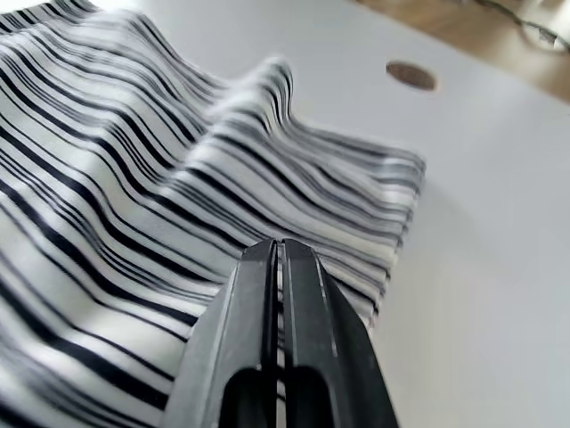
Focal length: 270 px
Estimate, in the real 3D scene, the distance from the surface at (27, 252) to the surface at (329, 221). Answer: My estimate is 4.6 in.
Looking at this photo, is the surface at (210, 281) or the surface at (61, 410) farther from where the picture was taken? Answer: The surface at (210, 281), by depth.
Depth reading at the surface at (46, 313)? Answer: It's 3.4 in away.
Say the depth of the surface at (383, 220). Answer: Maybe 5.2 in.
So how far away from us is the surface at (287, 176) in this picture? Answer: The surface at (287, 176) sits about 5.2 in away.
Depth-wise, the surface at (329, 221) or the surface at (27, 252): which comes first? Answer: The surface at (27, 252) is closer to the camera.
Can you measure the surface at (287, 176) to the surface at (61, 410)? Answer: 4.5 in
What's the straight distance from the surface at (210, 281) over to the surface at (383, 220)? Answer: Roughly 3.4 in in a straight line.
